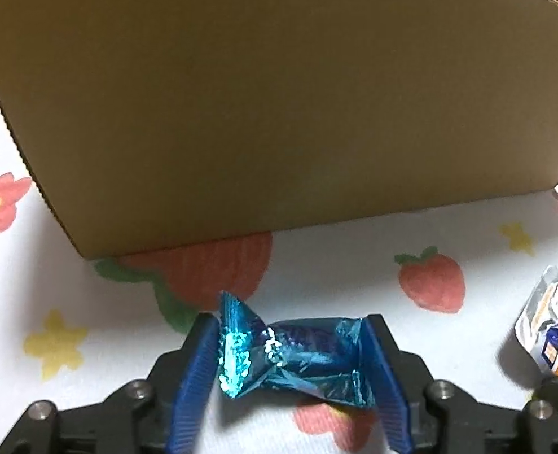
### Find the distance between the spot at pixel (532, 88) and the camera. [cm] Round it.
The depth is 11 centimetres.

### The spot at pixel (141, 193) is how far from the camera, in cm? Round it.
It's roughly 12 centimetres from the lens.

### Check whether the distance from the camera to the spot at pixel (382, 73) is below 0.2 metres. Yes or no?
yes

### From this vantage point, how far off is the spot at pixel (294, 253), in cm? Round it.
Looks like 15 centimetres.

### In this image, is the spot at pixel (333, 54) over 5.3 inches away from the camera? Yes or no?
no

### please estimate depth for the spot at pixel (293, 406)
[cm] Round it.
Roughly 11 centimetres.

